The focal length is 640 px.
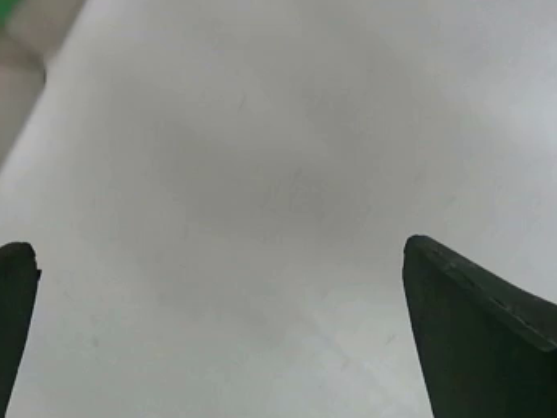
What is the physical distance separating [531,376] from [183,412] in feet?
0.845

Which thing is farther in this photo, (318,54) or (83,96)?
(83,96)

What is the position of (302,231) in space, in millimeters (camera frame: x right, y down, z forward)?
(10, 10, 282)

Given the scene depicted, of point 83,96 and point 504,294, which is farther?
point 83,96

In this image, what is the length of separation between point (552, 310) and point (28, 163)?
0.282m

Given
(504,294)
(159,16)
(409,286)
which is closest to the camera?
(504,294)

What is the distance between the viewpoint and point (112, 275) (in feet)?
1.042

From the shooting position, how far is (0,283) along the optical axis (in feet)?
0.410

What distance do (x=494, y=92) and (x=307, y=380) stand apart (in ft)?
0.487

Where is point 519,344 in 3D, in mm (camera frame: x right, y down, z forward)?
(33, 19, 91)

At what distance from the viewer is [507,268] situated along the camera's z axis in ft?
0.848

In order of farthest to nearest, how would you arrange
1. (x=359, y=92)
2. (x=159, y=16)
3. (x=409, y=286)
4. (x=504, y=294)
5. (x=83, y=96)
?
(x=83, y=96) > (x=159, y=16) > (x=359, y=92) > (x=409, y=286) > (x=504, y=294)

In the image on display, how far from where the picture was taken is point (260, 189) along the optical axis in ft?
0.933

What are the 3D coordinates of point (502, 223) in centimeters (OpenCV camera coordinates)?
(8.7, 0.5, 25.5)

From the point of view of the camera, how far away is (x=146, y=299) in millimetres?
314

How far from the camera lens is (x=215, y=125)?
11.23 inches

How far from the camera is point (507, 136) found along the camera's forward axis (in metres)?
0.249

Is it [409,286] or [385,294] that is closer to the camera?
[409,286]

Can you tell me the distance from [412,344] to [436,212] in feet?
0.190

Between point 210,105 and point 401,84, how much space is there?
0.084 m

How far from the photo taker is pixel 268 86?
27.4 centimetres

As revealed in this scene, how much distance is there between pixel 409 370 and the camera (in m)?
0.279

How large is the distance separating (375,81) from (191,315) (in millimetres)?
140
